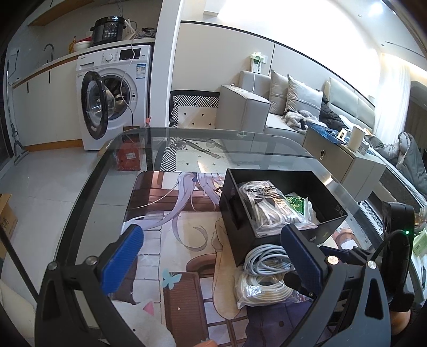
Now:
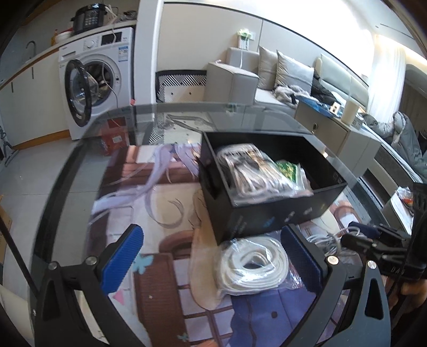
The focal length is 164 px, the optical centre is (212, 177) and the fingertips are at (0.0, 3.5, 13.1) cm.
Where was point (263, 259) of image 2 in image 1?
[274, 279]
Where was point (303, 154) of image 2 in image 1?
[310, 188]
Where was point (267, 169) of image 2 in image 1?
[281, 205]
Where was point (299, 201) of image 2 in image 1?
[305, 232]
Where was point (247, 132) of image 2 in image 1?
[263, 167]
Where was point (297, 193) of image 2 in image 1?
[304, 226]
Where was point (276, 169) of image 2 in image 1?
[288, 204]
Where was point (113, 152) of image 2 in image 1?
[136, 174]
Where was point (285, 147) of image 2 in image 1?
[296, 181]
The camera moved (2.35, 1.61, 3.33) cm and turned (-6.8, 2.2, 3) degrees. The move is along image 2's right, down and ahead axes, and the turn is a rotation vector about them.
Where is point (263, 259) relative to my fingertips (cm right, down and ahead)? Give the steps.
In image 1: (274, 279)
Lens distortion: too large to triangulate
Depth ≈ 14.7 cm
Right of the camera ≈ 5.2 cm
Down from the camera ≈ 8.4 cm
From the fingertips = (right, down, depth) - fingertips = (5.2, 8.4, 14.7) - (0.0, 3.5, 13.1) = (5.2, 4.9, 1.6) cm
If I closed now, would that point be between the fingertips? no
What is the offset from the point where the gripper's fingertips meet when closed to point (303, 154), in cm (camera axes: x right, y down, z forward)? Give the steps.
In image 1: (310, 188)
Lens distortion: too large to triangulate
Depth ≈ 24.6 cm
Right of the camera ≈ 15.3 cm
Down from the camera ≈ -3.8 cm
From the fingertips = (right, down, depth) - fingertips = (15.3, -3.8, 24.6) - (0.0, 3.5, 13.1) = (15.3, -7.3, 11.5) cm
If I closed now, would that point be between the fingertips? no
